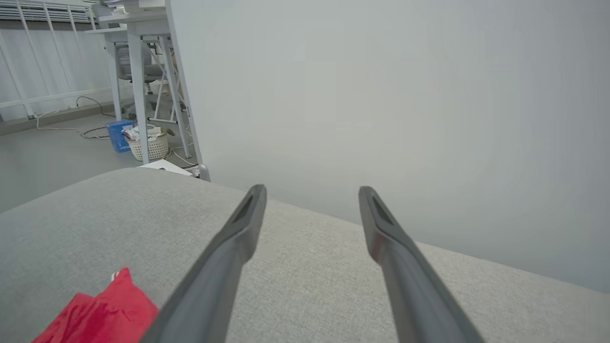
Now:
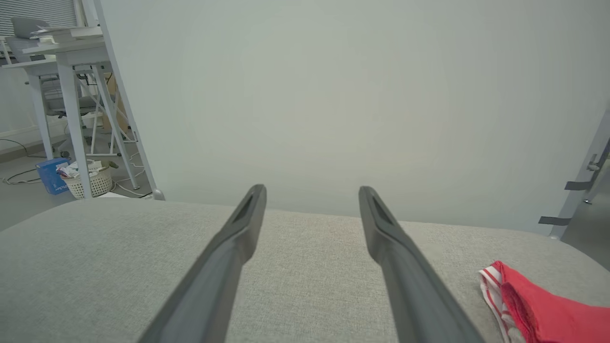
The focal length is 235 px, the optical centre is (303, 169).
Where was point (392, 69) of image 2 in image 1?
[478, 68]
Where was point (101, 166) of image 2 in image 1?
[160, 132]
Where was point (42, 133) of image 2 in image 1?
[114, 95]
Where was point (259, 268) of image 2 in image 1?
[281, 286]
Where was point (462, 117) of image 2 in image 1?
[559, 140]
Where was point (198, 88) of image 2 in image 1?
[250, 70]
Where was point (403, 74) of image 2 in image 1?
[491, 76]
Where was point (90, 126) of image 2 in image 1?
[156, 92]
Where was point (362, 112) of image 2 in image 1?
[428, 115]
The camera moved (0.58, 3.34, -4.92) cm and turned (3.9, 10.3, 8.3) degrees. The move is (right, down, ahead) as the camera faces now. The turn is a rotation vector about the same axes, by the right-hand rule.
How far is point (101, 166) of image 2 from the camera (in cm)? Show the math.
In image 1: (160, 132)
Lens distortion: small
With the camera's turn undone = (160, 132) rotated by (-3.9, -10.3, -8.3) degrees = (92, 171)
Disparity in x = 92 - 101 = -9 px, too small to triangulate
Depth by eye ≈ 141.8 cm
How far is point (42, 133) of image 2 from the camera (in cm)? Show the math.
In image 1: (114, 95)
Lens distortion: too large to triangulate
Depth by eye ≈ 147.7 cm
